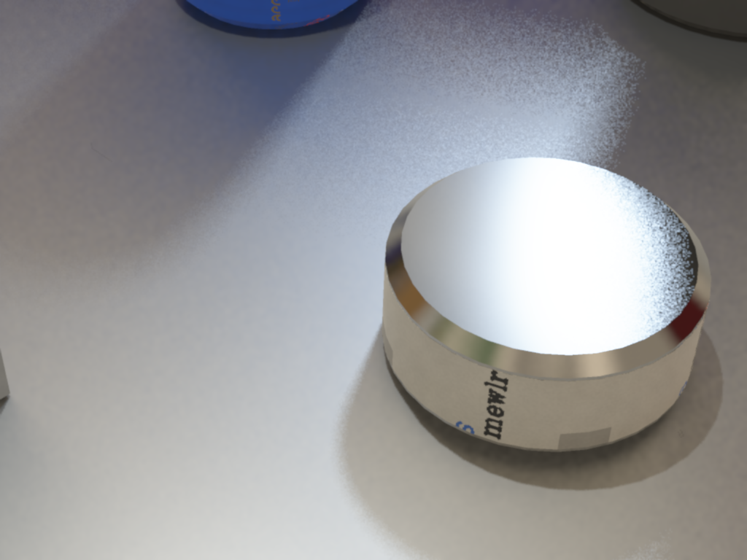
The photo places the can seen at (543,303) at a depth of 13.8 in.
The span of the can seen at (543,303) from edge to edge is 3.2 in.
